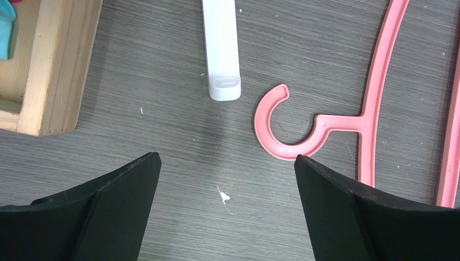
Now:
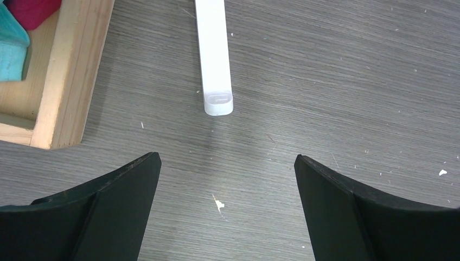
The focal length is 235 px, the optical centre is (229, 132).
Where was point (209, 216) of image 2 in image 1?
[213, 209]
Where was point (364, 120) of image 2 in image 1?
[383, 108]
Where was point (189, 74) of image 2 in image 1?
[193, 54]
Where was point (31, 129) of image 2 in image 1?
[17, 113]
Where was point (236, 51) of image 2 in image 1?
[245, 30]
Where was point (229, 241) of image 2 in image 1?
[234, 235]
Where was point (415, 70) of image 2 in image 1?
[443, 53]
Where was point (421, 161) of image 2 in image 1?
[443, 153]
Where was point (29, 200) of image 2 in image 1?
[22, 190]
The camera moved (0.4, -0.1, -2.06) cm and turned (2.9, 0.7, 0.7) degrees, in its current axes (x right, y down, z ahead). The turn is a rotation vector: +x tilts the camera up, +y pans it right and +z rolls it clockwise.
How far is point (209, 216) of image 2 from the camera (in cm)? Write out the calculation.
In image 1: (213, 209)
Lens distortion: small
Corrected for the turn = (213, 209) rotated by (-2.9, -0.7, -0.7) degrees = (211, 223)
Disparity in y = 223 − 216 = 7 px, too small to triangulate
Estimated depth ≈ 26.2 cm
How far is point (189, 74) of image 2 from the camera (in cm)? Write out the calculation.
In image 1: (193, 54)
Lens distortion: small
Corrected for the turn = (193, 54) rotated by (-2.9, -0.7, -0.7) degrees = (190, 67)
Disparity in y = 67 − 74 = -7 px, too small to triangulate
Estimated depth ≈ 25.1 cm
